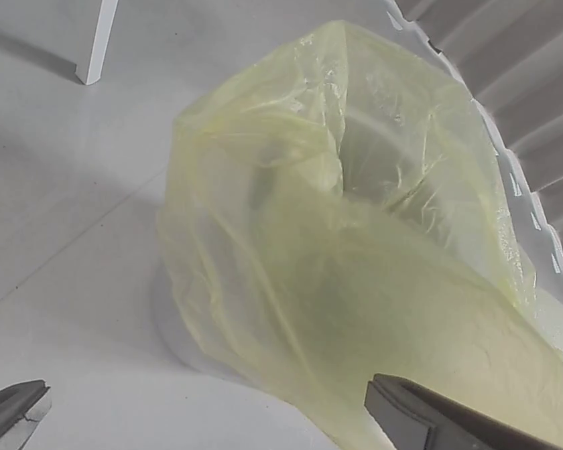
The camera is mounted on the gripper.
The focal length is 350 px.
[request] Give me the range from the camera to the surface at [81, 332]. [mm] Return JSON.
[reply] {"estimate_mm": 313}
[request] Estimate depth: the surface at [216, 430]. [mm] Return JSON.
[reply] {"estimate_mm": 363}
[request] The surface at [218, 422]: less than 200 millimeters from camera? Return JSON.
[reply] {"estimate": false}
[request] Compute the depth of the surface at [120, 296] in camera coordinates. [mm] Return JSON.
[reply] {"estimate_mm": 349}
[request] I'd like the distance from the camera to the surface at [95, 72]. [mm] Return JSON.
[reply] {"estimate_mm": 391}
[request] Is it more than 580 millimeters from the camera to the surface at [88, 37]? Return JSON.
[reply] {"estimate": false}
